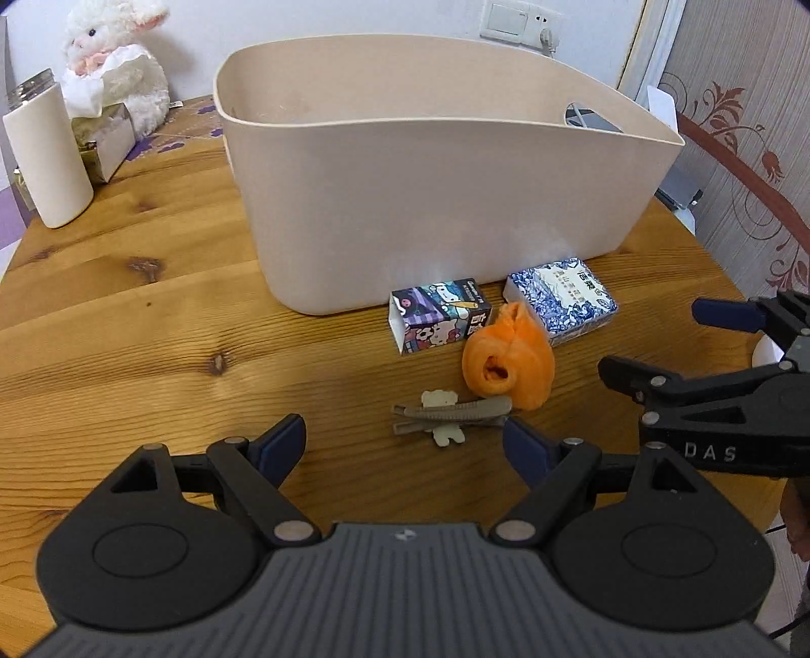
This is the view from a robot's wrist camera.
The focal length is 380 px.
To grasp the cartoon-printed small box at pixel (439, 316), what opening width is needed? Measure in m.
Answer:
It measures about 0.033 m.
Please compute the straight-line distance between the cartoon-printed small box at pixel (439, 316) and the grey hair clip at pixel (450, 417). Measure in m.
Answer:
I'd say 0.051 m.
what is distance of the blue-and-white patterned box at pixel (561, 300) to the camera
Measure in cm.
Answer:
Roughly 20.8 cm.
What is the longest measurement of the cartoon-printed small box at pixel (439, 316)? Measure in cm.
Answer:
5.5 cm or so.
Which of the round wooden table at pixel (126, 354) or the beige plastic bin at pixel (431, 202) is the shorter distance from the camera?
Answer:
The beige plastic bin is nearer.
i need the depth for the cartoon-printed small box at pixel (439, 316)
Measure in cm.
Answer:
Looks like 19.0 cm.
